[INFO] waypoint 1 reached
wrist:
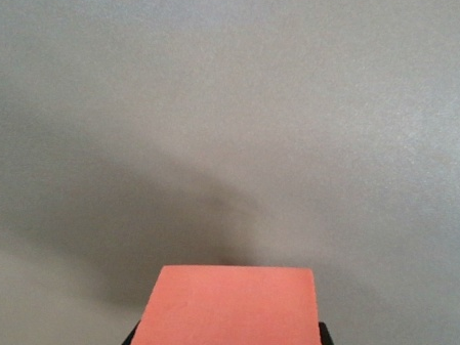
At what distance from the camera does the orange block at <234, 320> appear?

about 127 millimeters

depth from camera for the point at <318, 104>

about 187 millimeters

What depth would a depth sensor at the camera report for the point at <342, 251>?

about 206 millimeters

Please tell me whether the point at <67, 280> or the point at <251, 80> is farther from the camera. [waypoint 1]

the point at <67, 280>

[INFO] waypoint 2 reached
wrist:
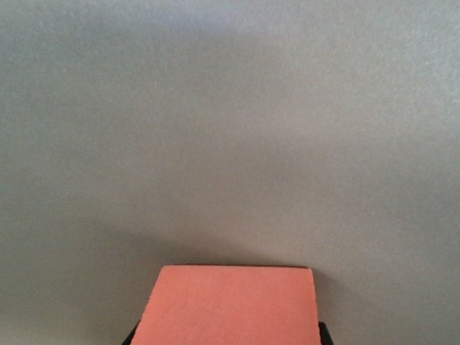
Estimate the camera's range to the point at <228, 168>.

about 150 millimeters

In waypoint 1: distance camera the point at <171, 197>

about 201 millimeters

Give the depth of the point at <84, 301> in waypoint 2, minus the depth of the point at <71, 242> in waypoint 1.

-31 millimeters

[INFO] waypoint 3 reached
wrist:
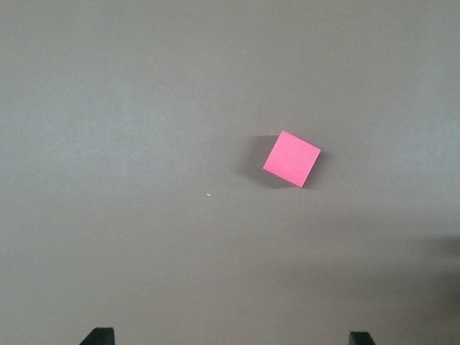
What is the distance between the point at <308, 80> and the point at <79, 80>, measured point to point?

about 344 millimeters

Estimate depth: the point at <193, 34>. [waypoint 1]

about 181 millimeters

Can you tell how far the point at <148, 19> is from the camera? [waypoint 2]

about 140 millimeters

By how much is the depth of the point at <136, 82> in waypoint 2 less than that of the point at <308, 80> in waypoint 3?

460 millimeters

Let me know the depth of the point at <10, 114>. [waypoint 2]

about 157 millimeters

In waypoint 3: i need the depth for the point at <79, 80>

about 619 millimeters

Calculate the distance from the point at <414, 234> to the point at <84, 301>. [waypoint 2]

about 143 millimeters

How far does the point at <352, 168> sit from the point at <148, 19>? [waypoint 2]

about 88 millimeters

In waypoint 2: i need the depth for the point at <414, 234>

about 146 millimeters

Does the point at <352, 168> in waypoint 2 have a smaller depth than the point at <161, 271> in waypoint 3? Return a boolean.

true

